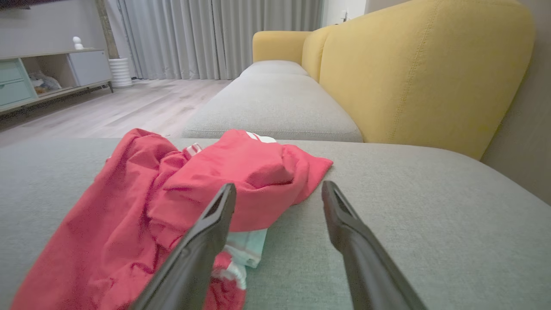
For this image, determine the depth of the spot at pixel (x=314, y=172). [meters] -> approx. 0.295 meters
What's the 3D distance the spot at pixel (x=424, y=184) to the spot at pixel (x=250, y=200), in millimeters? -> approx. 272 millimeters
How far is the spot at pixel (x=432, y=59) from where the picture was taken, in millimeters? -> approx. 456 millimeters
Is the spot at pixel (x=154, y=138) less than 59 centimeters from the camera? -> yes
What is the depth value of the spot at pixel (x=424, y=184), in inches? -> approx. 12.0 inches
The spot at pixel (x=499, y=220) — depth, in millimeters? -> approx. 247 millimeters
